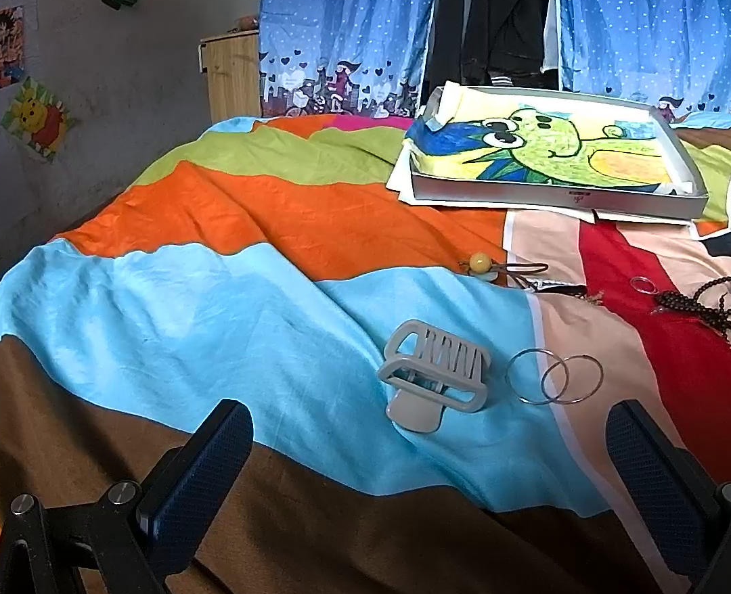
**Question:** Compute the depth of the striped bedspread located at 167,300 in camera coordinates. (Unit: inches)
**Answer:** The striped bedspread located at 167,300 sits about 13.1 in away.

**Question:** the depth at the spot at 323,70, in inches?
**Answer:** About 48.9 in.

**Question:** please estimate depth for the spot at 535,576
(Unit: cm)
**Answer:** The spot at 535,576 sits about 14.7 cm away.

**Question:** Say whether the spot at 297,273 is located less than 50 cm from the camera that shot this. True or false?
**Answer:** true

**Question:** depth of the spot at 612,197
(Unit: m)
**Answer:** It's 0.372 m away.

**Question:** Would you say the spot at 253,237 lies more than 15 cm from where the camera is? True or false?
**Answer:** true

